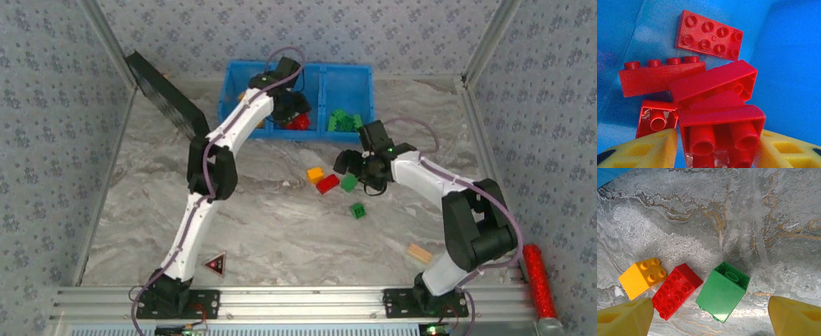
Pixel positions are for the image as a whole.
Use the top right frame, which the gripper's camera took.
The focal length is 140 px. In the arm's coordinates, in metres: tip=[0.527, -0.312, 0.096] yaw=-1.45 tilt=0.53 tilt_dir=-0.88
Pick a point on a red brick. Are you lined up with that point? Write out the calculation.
Red brick: pixel (719, 122)
Spot straight below the gripper: (712, 135)
Gap right in the picture ≈ -0.010 m (measured in the arm's xy plane; from this camera angle, the point appears right of the landing spot)
Gap up in the picture ≈ 0.024 m
Picture right, in the arm's axes = (cos(yaw), sin(yaw)) = (cos(-1.45), sin(-1.45)) = (0.121, -0.993)
Picture up, in the arm's axes = (-sin(yaw), cos(yaw)) = (0.993, 0.121)
Move = gap right × picture right + gap up × picture up = -0.010 × (0.121, -0.993) + 0.024 × (0.993, 0.121) = (0.023, 0.013) m
Target = tip + move = (0.527, -0.312) + (0.023, 0.013) = (0.550, -0.299) m
Distance to move = √(0.023² + 0.013²) = 0.026 m
Lined up (within 0.02 m)? 0.026 ≥ 0.02, so no
